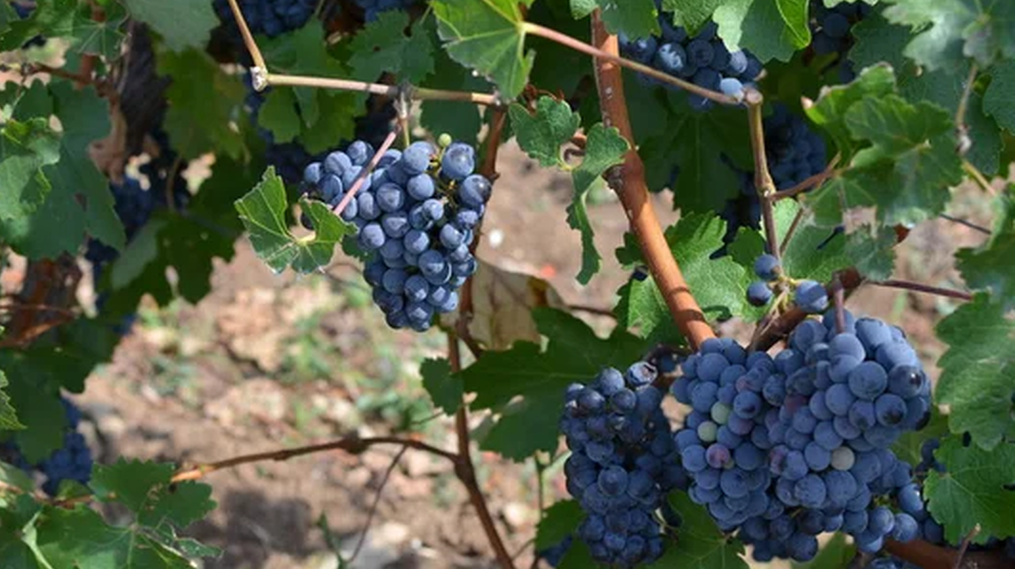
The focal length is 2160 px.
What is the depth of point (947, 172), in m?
1.00
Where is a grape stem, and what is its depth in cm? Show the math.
Position in the image: (639, 191)
Opposite edges: (593, 12), (692, 348)
Span in pixels = √((692 - 593)² + (348 - 12)²) = 350 px
Real span ≈ 19.2 cm
Distance from the camera = focal length · real span / span in pixels = 2160 · 19.2 / 350 = 118.5 cm
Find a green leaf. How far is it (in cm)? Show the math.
Position in the image: (541, 380)
Opposite edges: (480, 442), (624, 331)
Span in pixels = √((624 - 480)² + (442 - 331)²) = 182 px
Real span ≈ 11.9 cm
Distance from the camera = focal length · real span / span in pixels = 2160 · 11.9 / 182 = 141.2 cm
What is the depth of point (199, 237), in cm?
182.0
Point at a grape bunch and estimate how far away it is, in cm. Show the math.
Position in the image: (622, 464)
Opposite edges: (610, 367), (629, 568)
Span in pixels = √((629 - 610)² + (568 - 367)²) = 202 px
Real span ≈ 11.2 cm
Distance from the camera = focal length · real span / span in pixels = 2160 · 11.2 / 202 = 119.8 cm
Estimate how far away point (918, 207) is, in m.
1.01
